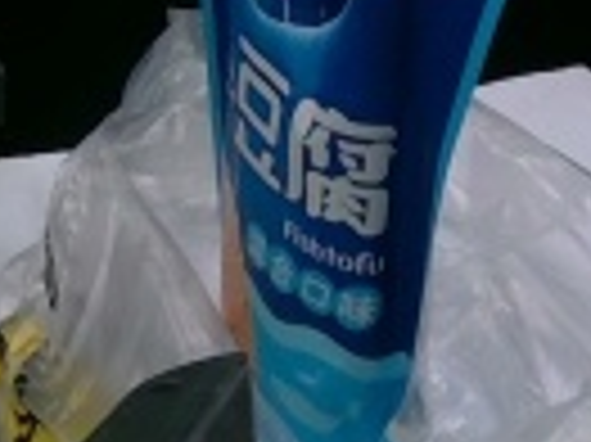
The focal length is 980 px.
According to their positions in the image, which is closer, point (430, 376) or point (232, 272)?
point (232, 272)

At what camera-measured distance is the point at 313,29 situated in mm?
284

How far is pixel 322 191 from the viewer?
0.942ft

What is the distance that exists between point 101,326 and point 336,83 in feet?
0.433

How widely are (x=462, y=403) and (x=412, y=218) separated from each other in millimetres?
142

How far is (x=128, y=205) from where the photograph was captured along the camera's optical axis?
37.2cm

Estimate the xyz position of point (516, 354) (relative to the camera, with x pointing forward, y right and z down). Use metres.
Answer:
(0.414, 0.095, 0.057)

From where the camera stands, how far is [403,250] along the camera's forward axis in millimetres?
290

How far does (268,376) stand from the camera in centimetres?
34.4

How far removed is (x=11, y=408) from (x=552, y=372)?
21.2 cm

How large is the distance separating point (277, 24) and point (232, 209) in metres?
0.077

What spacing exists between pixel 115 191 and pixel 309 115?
12.4 centimetres

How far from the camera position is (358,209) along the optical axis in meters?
0.284

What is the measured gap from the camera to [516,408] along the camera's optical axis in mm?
392

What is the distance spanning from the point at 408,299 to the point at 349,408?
0.047 metres

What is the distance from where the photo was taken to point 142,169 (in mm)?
423

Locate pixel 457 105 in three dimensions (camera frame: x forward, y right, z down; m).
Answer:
(0.251, 0.042, -0.029)

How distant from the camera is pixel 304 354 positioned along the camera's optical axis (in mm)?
321

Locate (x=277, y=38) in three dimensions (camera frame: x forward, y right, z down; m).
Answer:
(0.295, -0.003, -0.051)
